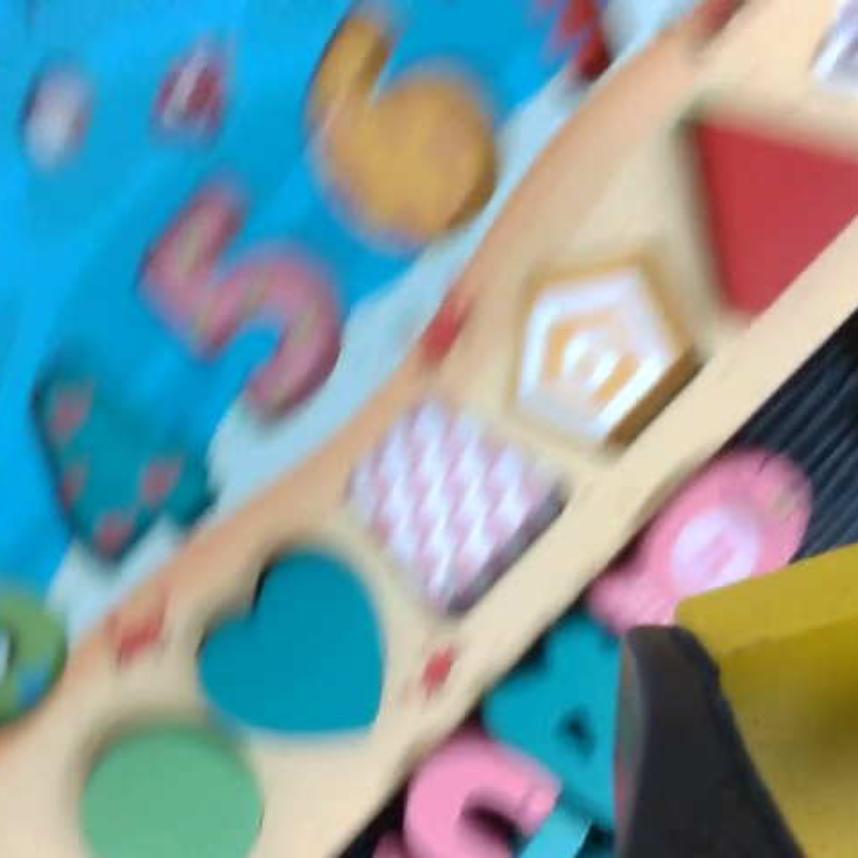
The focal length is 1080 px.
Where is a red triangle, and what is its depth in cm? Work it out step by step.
Position in the image: (783, 195)
Edges: (740, 307), (797, 138)
Apparent size = √((797 - 740)² + (307 - 138)²) = 178 px
Actual size ≈ 3.0 cm
Depth = focal length · actual size / apparent size = 1080 · 3.0 / 178 = 18.2 cm
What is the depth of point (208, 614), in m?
0.209
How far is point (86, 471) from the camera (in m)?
0.206
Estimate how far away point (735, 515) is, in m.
0.201
